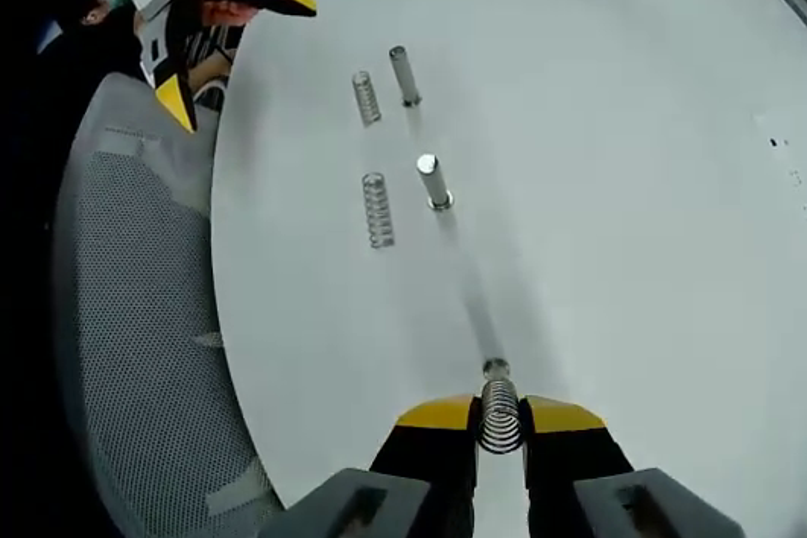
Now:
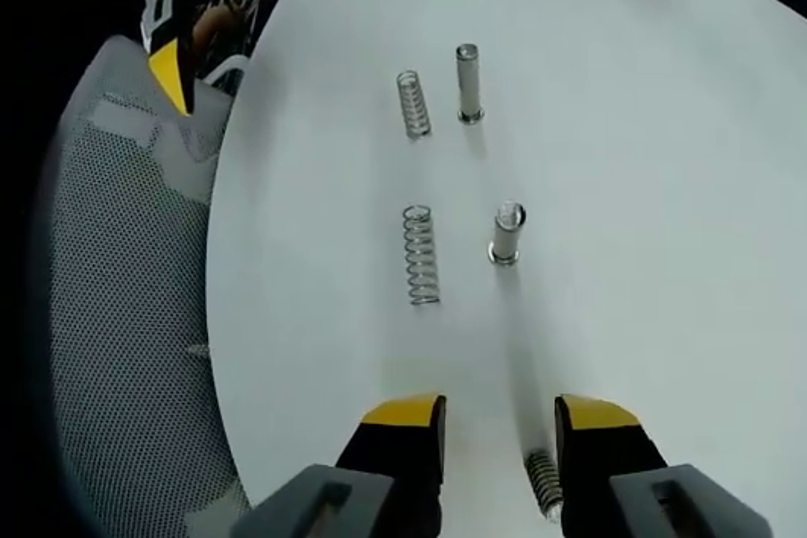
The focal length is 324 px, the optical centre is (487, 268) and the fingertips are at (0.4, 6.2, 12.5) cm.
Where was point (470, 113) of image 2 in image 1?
[410, 99]
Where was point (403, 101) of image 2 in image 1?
[358, 96]
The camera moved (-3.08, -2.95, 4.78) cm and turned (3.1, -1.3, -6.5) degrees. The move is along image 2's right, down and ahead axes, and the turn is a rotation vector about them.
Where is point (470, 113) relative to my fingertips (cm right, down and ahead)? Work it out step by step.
Same point in image 1: (410, 99)
Lens distortion: too large to triangulate
Depth by eye ≈ 18.8 cm
Right of the camera ≈ -1.1 cm
Down from the camera ≈ -9.9 cm
Offset = (right, down, depth) - fingertips = (-1.1, -9.9, 18.8) - (0.4, 6.2, 12.5) = (-1.5, -16.1, 6.3) cm
If I closed now, would that point be between the fingertips? no
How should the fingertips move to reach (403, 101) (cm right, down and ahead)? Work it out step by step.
Same point in image 1: (358, 96)
Lens distortion: too large to triangulate
Depth by eye ≈ 19.4 cm
Right of the camera ≈ -5.7 cm
Down from the camera ≈ -11.4 cm
Offset = (right, down, depth) - fingertips = (-5.7, -11.4, 19.4) - (0.4, 6.2, 12.5) = (-6.1, -17.6, 6.9) cm
If I closed now, would that point be between the fingertips? no
